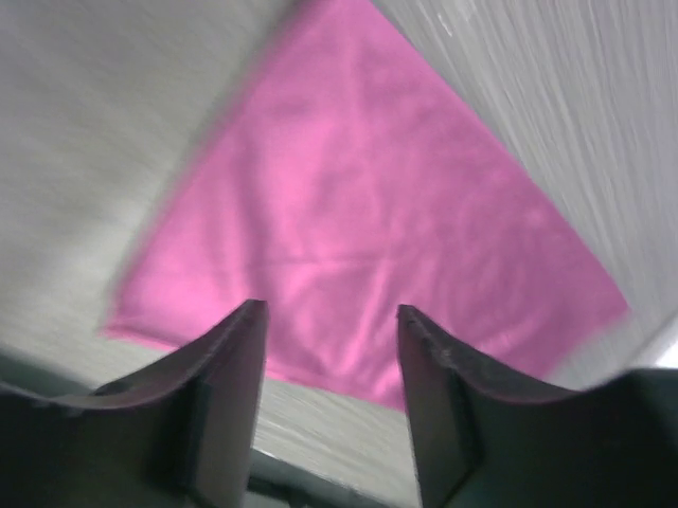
Input: How much distance lies between the spot at pixel column 260, row 132 and the spot at pixel column 250, row 251, point to point? Answer in centimetres.
Output: Roughly 7.5 cm
Input: When you look at this photo, can you tell me which of the two, the spot at pixel column 303, row 118 or the spot at pixel column 417, row 318, is positioned farther away from the camera that took it?
Output: The spot at pixel column 303, row 118
Input: Camera distance of the spot at pixel column 250, row 251? Answer in centimetres.
Output: Roughly 26.7 cm
